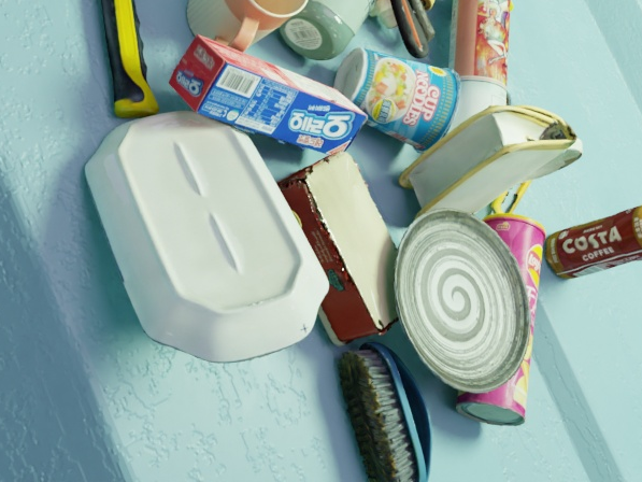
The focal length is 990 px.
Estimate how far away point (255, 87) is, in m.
0.902
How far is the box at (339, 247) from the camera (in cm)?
94.1
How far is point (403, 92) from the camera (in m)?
0.997
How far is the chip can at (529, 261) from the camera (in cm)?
103.1
